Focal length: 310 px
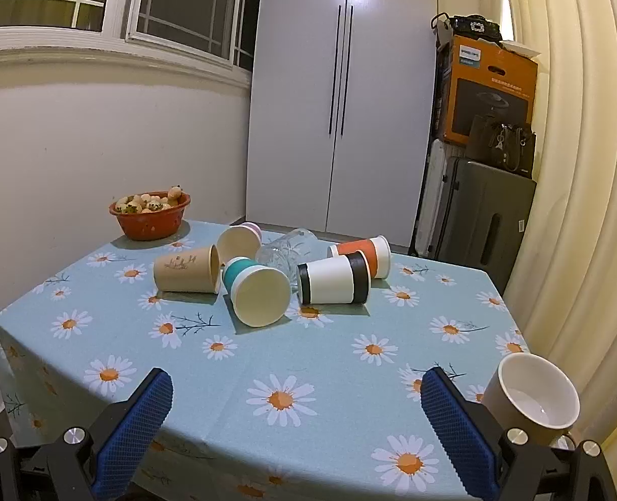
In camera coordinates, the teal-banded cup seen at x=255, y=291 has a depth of 35.5 cm.
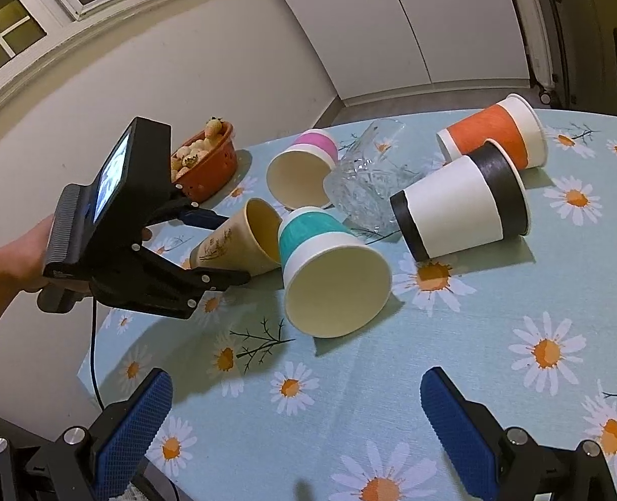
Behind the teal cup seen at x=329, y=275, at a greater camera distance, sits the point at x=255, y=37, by 87.6 cm.
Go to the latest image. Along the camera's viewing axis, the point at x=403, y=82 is 134.2 cm out.
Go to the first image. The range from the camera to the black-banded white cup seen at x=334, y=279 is 40.6 cm.
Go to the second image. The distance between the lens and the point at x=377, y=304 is 21.3 cm.
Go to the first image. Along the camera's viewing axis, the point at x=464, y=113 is 118.6 cm out.
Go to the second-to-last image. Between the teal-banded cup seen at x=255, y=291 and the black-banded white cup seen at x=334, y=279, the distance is 10.9 cm.
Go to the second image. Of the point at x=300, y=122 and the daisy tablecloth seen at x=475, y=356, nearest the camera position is the daisy tablecloth seen at x=475, y=356.
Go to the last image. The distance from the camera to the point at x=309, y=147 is 30.1 cm.
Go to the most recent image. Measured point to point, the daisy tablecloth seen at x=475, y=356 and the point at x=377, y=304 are 7.8 cm apart.
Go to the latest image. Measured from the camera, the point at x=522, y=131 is 20.0 cm away.
